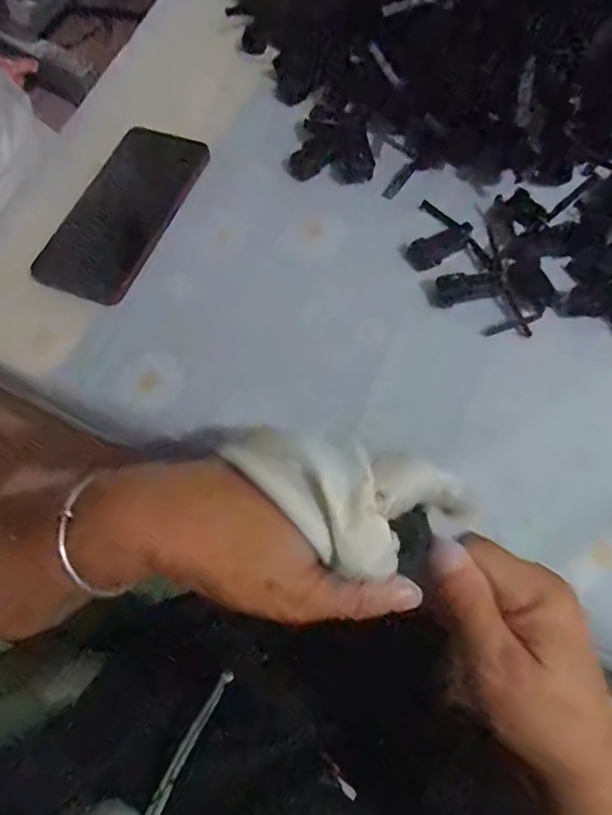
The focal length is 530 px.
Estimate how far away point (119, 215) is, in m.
0.417
